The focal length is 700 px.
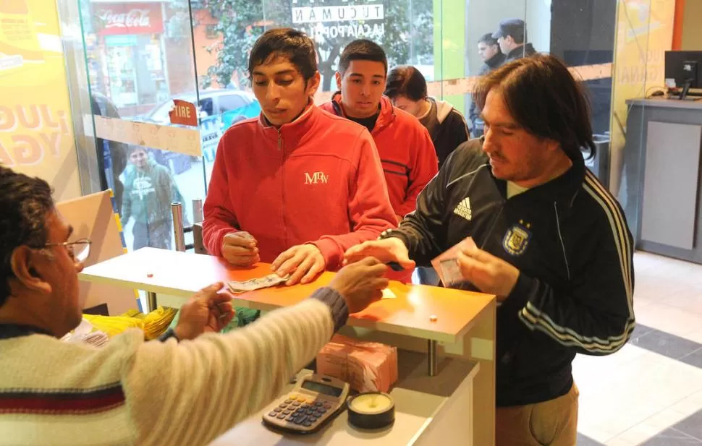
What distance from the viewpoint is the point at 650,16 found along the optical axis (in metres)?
6.12

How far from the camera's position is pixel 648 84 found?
6.20 m

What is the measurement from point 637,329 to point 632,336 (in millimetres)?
101

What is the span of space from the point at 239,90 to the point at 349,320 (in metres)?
3.02

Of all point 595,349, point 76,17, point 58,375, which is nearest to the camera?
point 58,375

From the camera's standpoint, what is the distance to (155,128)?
12.6 feet

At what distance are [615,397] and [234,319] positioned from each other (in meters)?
2.48

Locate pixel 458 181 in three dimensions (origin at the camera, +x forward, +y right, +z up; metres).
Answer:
(1.81, 0.28, 0.11)

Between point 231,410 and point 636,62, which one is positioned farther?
point 636,62

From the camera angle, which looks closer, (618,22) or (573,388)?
(573,388)

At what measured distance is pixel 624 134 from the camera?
6004 millimetres

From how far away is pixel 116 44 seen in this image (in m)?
3.86

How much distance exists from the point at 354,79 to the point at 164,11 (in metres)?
1.27

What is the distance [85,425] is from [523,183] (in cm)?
108

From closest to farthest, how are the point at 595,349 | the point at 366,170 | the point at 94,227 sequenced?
1. the point at 595,349
2. the point at 366,170
3. the point at 94,227

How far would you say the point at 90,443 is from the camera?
1028 mm

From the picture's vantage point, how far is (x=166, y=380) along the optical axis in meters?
1.08

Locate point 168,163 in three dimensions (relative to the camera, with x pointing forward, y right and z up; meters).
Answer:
(4.00, -1.04, 0.34)

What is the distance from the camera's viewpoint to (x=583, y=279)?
5.12 ft

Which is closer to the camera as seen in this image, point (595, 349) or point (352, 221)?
point (595, 349)

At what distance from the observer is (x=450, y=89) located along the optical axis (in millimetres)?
5199

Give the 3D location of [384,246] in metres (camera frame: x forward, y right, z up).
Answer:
(1.77, 0.08, -0.06)

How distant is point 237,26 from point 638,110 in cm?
353
